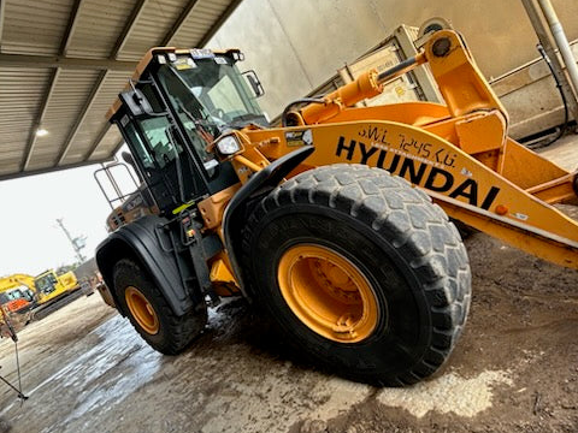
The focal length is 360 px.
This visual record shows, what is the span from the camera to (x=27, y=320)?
1441 cm

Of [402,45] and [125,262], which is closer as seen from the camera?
[125,262]

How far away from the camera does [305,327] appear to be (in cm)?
208

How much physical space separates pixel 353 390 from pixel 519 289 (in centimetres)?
124

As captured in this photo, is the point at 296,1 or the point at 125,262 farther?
the point at 296,1

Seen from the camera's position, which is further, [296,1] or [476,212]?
[296,1]

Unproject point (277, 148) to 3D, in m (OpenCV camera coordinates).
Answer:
(-0.09, -0.51, 2.64)

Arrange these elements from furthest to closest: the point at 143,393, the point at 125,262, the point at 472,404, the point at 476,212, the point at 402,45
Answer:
the point at 402,45 > the point at 125,262 > the point at 143,393 > the point at 476,212 > the point at 472,404

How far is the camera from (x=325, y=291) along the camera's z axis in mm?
2189

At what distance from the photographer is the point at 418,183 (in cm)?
219

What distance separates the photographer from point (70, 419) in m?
3.15

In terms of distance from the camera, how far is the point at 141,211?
4.61 meters

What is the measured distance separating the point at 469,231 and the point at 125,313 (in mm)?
3631

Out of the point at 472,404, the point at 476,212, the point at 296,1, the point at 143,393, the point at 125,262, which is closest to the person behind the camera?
the point at 472,404

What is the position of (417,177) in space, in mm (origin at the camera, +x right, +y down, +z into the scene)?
(753, -238, 2181)

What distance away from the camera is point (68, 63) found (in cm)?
757

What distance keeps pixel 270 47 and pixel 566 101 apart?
8.11m

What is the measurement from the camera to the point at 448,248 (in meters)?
1.67

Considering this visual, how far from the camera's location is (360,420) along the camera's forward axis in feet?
5.79

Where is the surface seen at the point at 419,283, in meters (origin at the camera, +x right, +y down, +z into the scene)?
(0.56, 0.29, 1.62)

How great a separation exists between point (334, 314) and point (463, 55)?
171 centimetres

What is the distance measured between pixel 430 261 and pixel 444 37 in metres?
1.46

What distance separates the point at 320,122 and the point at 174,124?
125 centimetres
